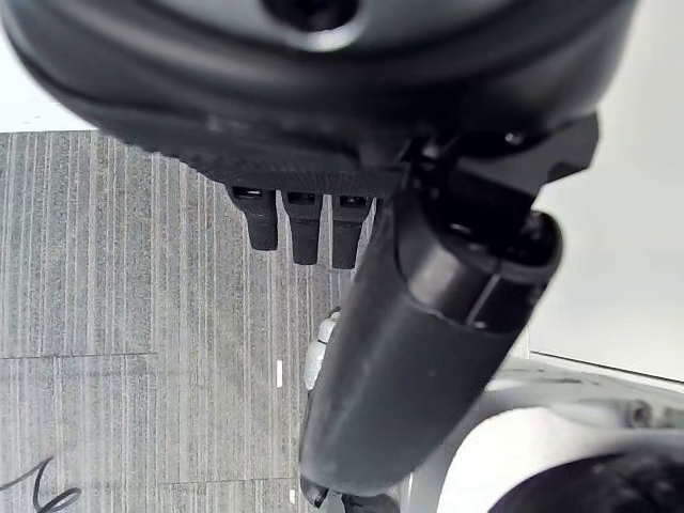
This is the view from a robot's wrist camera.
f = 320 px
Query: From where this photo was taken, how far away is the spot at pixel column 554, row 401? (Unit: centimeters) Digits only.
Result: 10.0
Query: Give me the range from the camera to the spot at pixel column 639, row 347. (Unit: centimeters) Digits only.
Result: 34.6
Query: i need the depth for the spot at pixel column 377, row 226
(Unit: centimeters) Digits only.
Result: 6.1
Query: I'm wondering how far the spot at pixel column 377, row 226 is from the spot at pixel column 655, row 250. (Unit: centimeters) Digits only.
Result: 39.7
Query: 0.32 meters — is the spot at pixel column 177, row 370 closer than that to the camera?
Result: No.
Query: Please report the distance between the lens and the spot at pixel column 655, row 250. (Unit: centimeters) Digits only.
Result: 32.3
